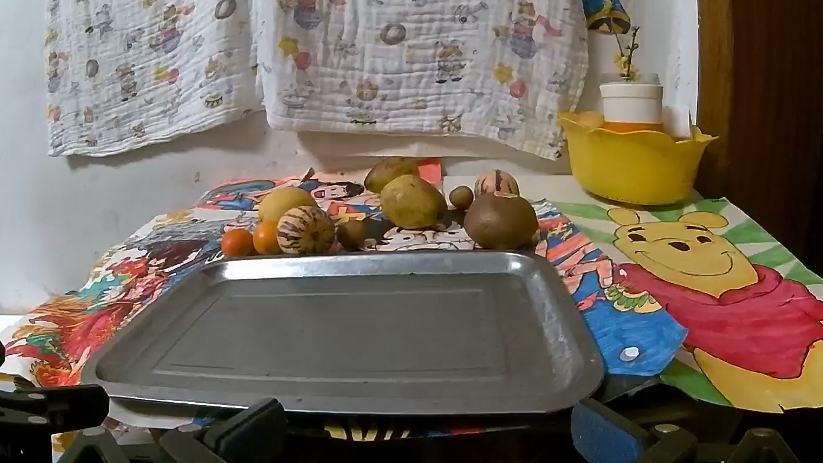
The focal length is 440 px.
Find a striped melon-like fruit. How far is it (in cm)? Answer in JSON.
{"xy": [303, 231], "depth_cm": 37.0}
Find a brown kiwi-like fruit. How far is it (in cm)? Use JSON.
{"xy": [500, 220], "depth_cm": 37.8}
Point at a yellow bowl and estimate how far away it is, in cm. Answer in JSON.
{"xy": [638, 167], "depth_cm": 45.3}
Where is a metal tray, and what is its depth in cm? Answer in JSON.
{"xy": [398, 332], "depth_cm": 28.1}
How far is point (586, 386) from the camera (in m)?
0.192
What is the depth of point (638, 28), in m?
0.527
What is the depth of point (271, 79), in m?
0.529
